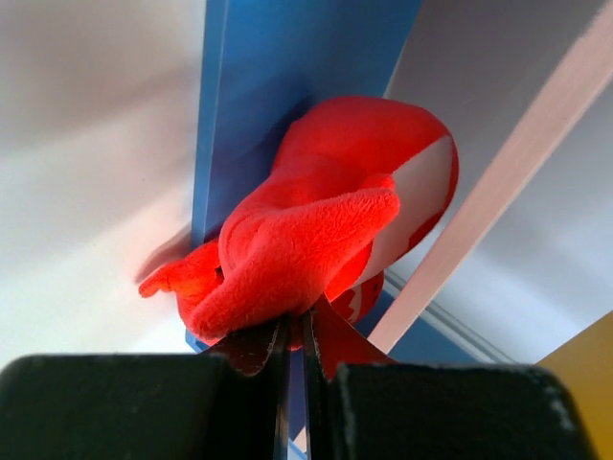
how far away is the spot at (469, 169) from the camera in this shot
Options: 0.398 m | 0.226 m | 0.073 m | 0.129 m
0.398 m
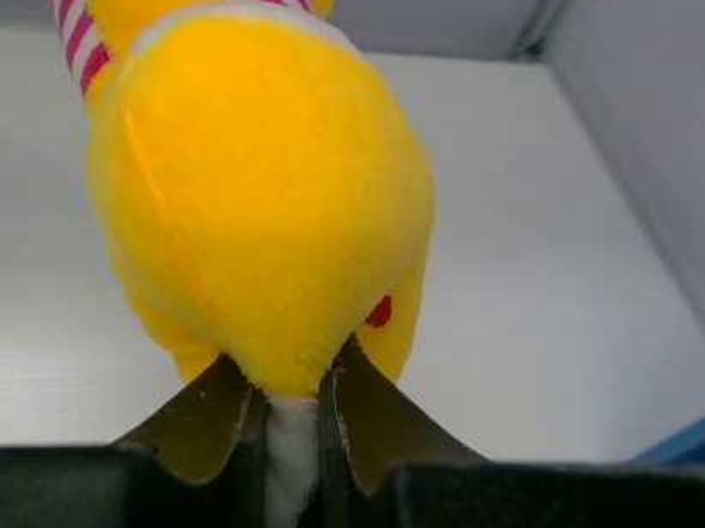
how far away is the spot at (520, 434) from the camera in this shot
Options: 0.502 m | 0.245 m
0.502 m
